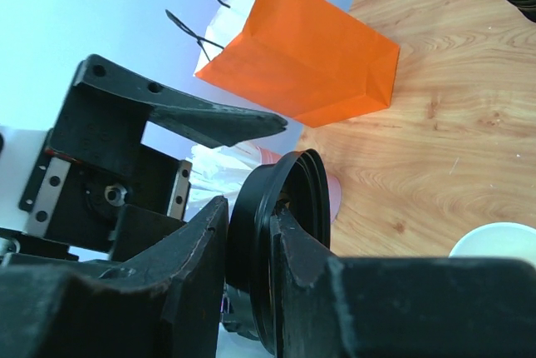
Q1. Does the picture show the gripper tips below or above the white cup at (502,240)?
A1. The gripper tips appear above the white cup at (502,240) in the picture.

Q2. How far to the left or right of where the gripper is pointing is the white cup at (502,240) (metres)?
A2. Should be 0.188 metres to the right.

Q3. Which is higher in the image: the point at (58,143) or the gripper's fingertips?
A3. In the image, the point at (58,143) appears higher than the gripper's fingertips.

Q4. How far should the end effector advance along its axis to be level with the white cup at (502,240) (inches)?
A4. Something like 1.8 inches.

